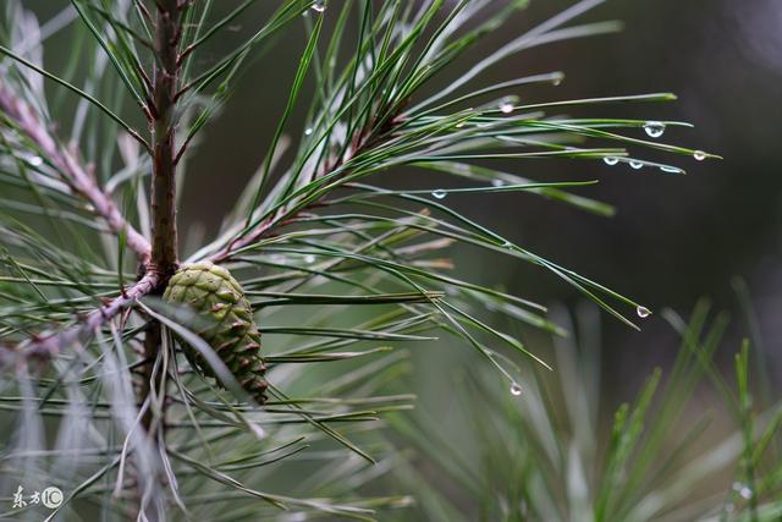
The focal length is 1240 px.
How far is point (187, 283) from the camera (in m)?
0.39
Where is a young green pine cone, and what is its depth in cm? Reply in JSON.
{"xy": [221, 323], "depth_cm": 38.3}
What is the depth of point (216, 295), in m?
0.39
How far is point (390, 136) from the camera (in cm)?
44.0
